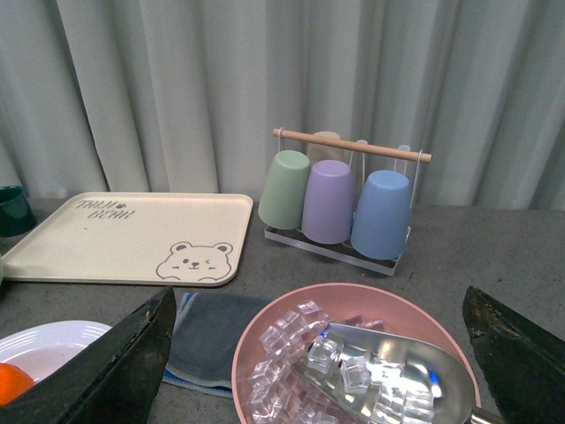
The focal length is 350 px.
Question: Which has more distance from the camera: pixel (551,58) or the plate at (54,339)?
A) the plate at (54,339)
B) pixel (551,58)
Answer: B)

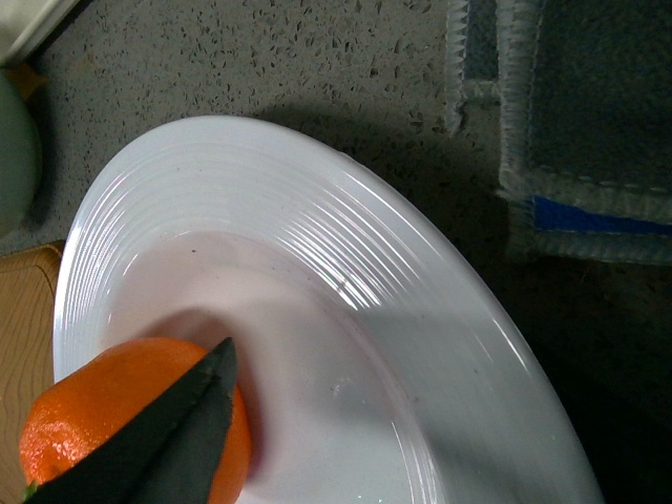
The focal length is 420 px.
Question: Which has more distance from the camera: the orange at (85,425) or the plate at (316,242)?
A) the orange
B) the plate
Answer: A)

